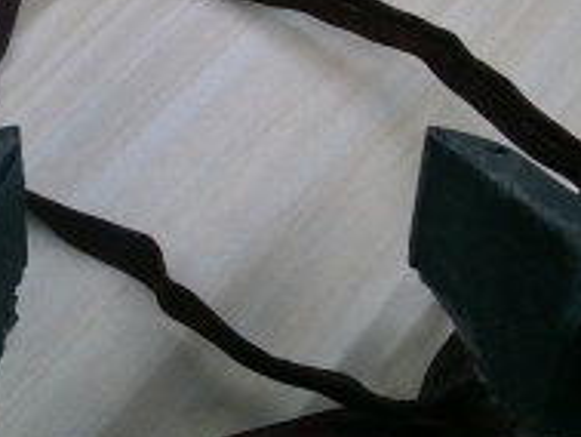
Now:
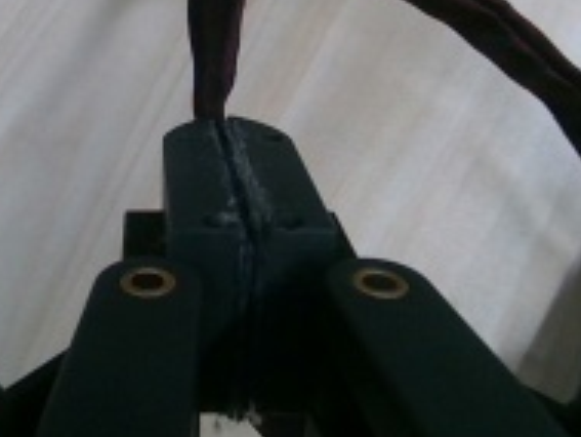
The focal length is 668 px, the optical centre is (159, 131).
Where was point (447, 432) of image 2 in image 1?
on the gripper
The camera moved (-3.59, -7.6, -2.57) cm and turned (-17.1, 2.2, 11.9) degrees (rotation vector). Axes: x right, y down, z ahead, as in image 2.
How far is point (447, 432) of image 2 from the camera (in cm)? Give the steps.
In image 1: it moves with the camera, so can't triangulate
Estimated depth ≈ 5.2 cm
